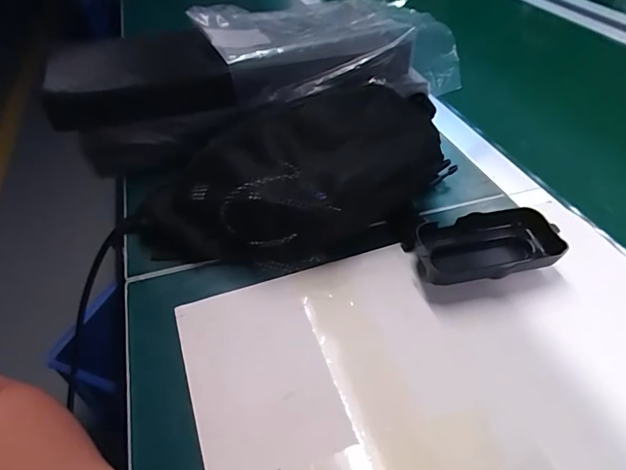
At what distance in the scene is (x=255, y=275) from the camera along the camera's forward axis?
1.094 ft

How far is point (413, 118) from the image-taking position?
1.398ft

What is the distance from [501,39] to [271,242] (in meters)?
1.366

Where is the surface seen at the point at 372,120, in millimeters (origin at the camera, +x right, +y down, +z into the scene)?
(56, -108, 401)

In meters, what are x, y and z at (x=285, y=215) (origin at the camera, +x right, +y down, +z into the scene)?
(-0.021, -0.015, 0.337)

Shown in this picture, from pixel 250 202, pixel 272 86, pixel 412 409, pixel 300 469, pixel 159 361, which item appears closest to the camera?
pixel 300 469

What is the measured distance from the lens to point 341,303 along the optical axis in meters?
0.316

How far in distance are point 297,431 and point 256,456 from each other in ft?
0.087

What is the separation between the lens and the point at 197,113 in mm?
411

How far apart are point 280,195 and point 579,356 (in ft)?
0.778

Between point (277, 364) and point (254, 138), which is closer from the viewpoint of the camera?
point (277, 364)

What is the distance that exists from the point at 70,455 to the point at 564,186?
3.575ft

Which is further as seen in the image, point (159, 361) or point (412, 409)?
point (159, 361)

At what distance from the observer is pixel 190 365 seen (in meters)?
0.275

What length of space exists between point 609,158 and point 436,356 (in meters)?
0.844

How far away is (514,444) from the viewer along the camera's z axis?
9.63 inches

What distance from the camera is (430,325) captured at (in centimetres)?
30.9

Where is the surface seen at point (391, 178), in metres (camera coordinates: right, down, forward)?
(0.067, -0.048, 0.363)

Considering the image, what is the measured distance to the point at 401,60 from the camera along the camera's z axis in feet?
1.453

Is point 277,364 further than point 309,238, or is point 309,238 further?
point 309,238

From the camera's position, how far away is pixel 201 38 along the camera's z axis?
1.360 feet

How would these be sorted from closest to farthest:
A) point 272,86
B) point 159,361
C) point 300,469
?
1. point 300,469
2. point 159,361
3. point 272,86

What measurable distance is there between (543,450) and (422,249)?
14.3cm
